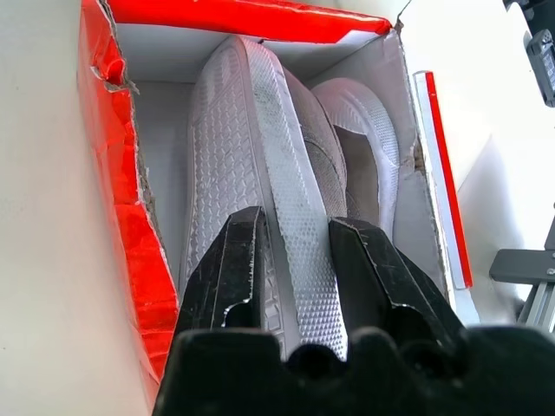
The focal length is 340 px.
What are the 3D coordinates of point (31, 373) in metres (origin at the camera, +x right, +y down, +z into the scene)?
(-0.096, 0.066, 0.134)

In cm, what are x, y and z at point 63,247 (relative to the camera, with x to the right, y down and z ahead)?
(-9.0, 1.7, 14.6)

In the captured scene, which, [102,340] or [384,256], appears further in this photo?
[102,340]

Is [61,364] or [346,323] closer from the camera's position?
[346,323]

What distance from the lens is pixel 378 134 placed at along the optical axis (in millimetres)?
165

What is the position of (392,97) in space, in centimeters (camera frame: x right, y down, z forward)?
(6.0, -5.5, 17.2)

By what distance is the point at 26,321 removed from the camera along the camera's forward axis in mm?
136

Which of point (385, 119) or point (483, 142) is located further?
point (483, 142)

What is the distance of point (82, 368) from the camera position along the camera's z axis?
0.471 feet

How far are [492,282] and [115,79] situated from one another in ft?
1.235

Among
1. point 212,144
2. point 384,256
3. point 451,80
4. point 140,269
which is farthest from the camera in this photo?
point 451,80

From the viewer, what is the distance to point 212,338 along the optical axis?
0.057 m

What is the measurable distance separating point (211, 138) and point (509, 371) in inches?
4.59

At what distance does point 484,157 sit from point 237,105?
0.335 m

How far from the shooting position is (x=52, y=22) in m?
0.153

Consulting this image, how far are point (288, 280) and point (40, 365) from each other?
0.116m

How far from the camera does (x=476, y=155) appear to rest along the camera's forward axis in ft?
1.157

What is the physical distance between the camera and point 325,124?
0.152 meters

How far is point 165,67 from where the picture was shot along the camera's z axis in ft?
0.488

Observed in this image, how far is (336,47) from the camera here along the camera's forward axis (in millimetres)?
164

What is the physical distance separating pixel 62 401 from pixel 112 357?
0.023 meters

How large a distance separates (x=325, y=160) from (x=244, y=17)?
2.38 inches

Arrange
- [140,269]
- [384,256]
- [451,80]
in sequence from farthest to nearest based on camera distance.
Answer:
[451,80] → [140,269] → [384,256]
